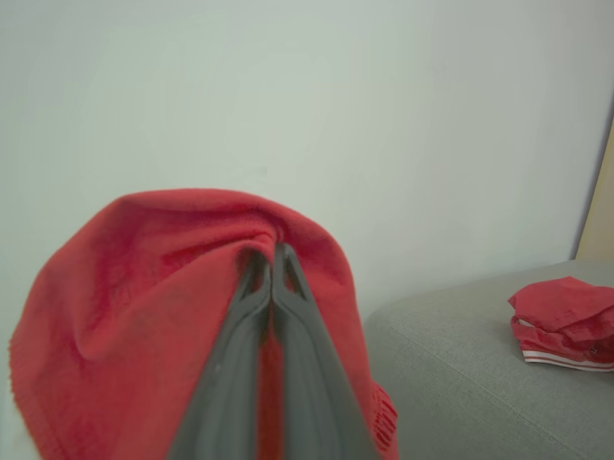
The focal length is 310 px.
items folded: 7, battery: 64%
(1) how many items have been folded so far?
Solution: 7 items
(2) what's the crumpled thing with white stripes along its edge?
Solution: a piece of red fabric
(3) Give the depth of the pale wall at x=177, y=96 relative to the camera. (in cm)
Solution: Roughly 50.2 centimetres
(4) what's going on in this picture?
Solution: a gripper is holding up a piece of red fabric in front of a pale wall, with more red fabric lying on a grey surface to the right.
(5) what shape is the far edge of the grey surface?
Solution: it's gently curved.
